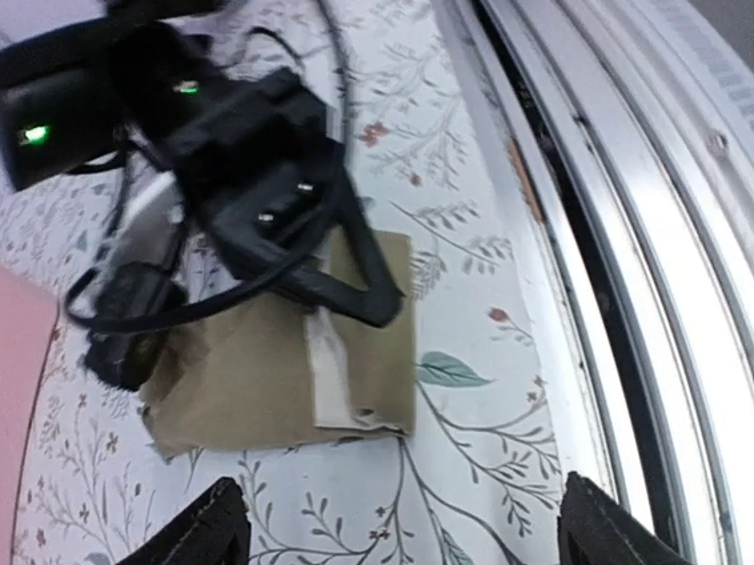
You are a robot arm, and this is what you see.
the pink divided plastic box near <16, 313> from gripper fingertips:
36.2 cm.
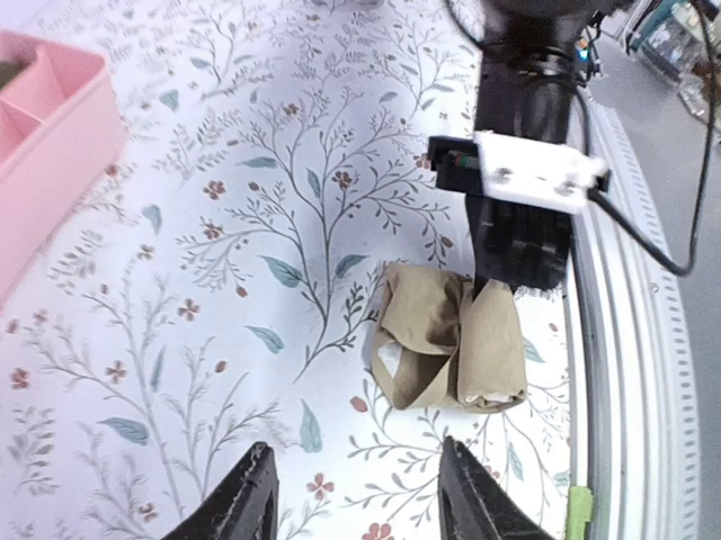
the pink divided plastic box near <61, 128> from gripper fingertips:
25.1 cm.
